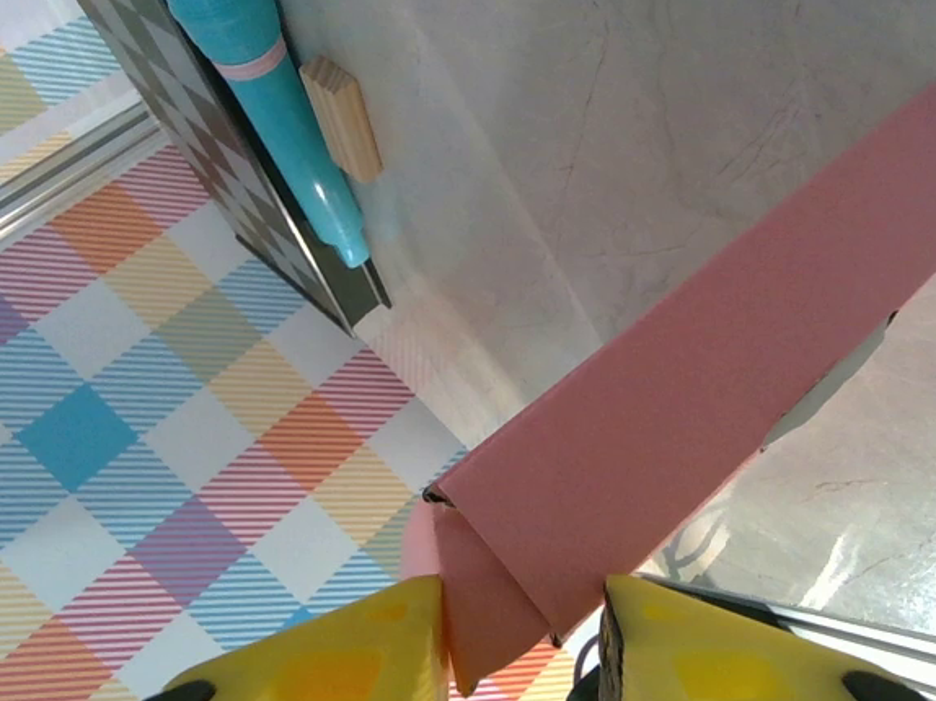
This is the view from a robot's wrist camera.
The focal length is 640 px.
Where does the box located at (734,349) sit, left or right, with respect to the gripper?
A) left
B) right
B)

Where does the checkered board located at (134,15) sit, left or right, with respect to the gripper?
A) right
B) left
B)

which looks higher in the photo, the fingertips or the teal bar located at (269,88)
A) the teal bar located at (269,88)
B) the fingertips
A)

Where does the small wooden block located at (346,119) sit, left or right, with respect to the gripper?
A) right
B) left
B)

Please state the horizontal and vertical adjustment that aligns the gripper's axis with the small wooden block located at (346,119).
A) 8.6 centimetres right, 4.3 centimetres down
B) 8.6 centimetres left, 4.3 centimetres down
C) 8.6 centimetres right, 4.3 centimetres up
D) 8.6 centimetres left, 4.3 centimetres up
D)

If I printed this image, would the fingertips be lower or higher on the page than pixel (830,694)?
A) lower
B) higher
B)

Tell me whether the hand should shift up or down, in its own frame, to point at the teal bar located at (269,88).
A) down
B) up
B)

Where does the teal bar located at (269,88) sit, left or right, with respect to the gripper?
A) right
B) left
B)

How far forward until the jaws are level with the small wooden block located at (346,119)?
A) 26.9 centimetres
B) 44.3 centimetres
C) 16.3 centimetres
A)

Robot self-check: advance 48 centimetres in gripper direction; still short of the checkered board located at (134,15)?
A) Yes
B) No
B)

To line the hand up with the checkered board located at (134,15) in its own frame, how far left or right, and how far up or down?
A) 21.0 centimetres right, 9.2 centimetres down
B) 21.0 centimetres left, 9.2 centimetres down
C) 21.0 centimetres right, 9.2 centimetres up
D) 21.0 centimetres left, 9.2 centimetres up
D)

